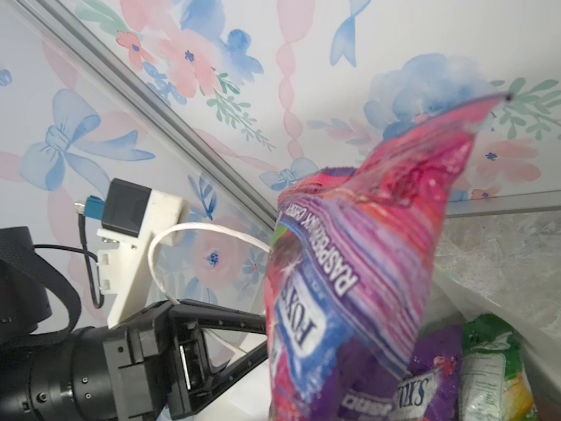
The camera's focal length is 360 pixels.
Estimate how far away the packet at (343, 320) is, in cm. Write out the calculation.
Real size ~ 3.7 cm
Edge pixels: (264, 294), (414, 343)
Apparent size = sqrt((414 - 264)**2 + (343 - 294)**2) = 158 px
Distance from the camera = focal length * real size / apparent size = 360 * 3.7 / 158 = 8.4 cm
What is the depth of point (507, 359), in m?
0.217
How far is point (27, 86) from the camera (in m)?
0.487
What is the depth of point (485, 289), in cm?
43.8
